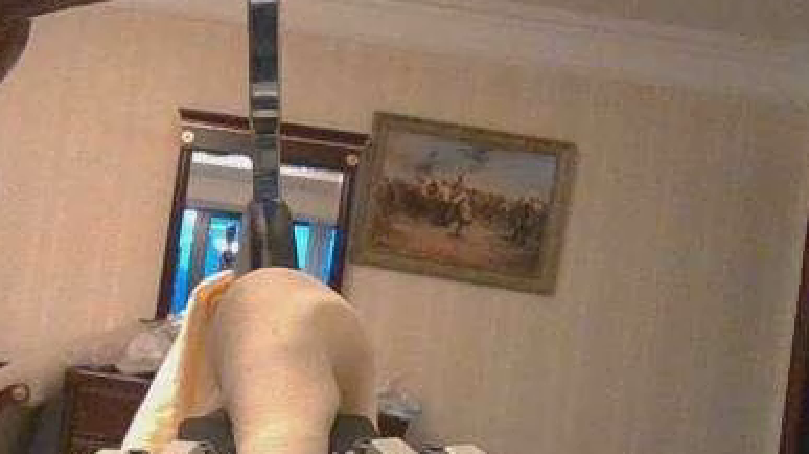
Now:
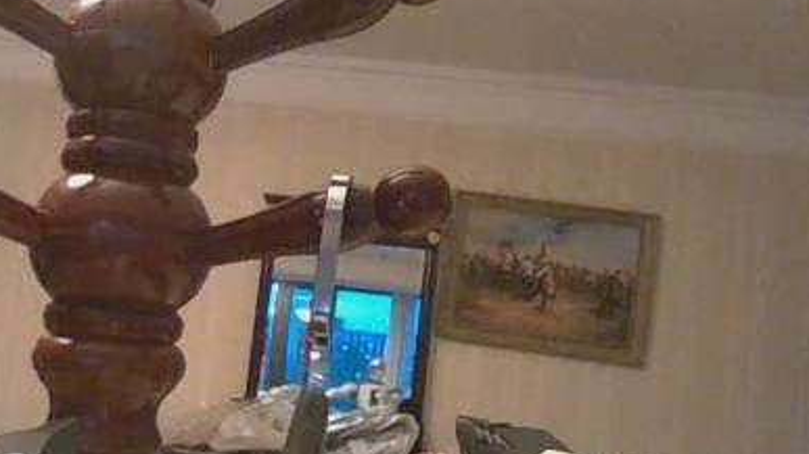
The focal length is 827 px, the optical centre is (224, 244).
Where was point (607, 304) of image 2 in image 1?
[520, 232]
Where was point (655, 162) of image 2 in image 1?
[574, 90]
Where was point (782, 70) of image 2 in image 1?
[703, 0]
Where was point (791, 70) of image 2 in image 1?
[711, 0]
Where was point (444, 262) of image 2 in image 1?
[362, 186]
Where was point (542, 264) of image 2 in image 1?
[459, 190]
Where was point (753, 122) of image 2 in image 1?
[671, 54]
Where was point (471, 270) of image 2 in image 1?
[388, 195]
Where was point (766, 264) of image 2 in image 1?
[673, 196]
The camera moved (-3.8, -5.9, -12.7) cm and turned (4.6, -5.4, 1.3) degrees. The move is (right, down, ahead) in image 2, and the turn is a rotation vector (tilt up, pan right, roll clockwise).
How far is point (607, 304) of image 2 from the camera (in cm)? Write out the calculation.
In image 1: (520, 232)
Lens distortion: small
Corrected for the turn = (520, 232) rotated by (-4.6, 5.4, -1.3) degrees = (612, 291)
Disparity in y = 291 - 304 = -13 px
Pixels from centre = 291 - 244 = 47 px
Depth = (focal length × move down - pixels from centre × move ahead) / disparity = (827 × (-5.9) - 47 × (-12.7)) / (-13) = (-4879.3 - (-596.9)) / (-13) = -4282.4 / (-13) = 329.4 cm
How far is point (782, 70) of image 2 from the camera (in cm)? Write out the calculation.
In image 1: (703, 0)
Lens distortion: small
Corrected for the turn = (703, 0) rotated by (-4.6, 5.4, -1.3) degrees = (796, 46)
Disparity in y = 46 - 70 = -24 px
Pixels from centre = 46 - 244 = -198 px
Depth = (focal length × move down - pixels from centre × move ahead) / disparity = (827 × (-5.9) - (-198) × (-12.7)) / (-24) = (-4879.3 - 2514.6) / (-24) = -7393.9 / (-24) = 308.1 cm
